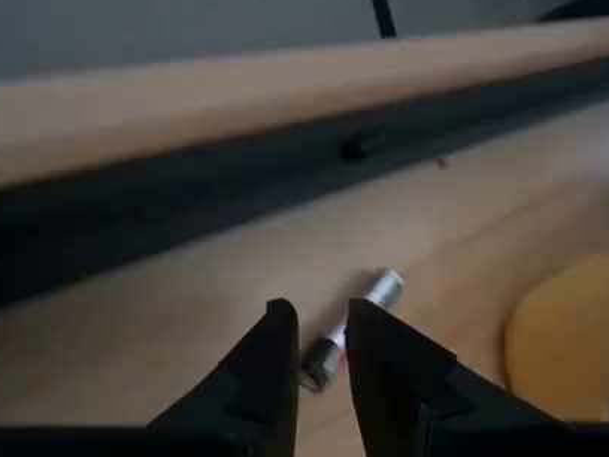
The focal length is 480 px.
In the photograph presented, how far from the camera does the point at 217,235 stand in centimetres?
12.2

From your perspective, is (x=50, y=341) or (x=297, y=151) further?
(x=297, y=151)

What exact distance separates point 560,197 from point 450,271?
0.303ft

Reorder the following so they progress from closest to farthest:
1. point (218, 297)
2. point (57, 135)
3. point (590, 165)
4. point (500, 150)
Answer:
point (57, 135) → point (218, 297) → point (500, 150) → point (590, 165)

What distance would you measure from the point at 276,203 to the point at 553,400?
0.13 metres

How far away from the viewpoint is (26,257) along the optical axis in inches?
3.30

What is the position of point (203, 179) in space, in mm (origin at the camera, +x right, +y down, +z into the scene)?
(-22, -11, 105)

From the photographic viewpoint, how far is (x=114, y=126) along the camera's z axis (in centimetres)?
10.1

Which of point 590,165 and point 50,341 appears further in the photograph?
point 590,165

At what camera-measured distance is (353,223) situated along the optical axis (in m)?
0.15

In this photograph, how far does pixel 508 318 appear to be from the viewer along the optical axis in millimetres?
199

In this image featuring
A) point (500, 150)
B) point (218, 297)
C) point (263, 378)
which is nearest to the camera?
point (263, 378)

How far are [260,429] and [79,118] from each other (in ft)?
0.25

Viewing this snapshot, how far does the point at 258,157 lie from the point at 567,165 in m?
0.19

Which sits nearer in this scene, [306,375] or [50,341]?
[50,341]

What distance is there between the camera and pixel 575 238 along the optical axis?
0.24 meters

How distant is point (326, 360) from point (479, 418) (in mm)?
82

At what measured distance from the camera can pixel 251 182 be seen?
113 millimetres

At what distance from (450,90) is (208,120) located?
0.314ft

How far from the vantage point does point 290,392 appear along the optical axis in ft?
0.26

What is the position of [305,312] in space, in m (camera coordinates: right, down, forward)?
(0.000, 0.024, 0.137)

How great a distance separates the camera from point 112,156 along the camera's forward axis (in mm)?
100

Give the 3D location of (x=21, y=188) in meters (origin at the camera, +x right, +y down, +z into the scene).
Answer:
(-0.053, -0.007, 0.086)
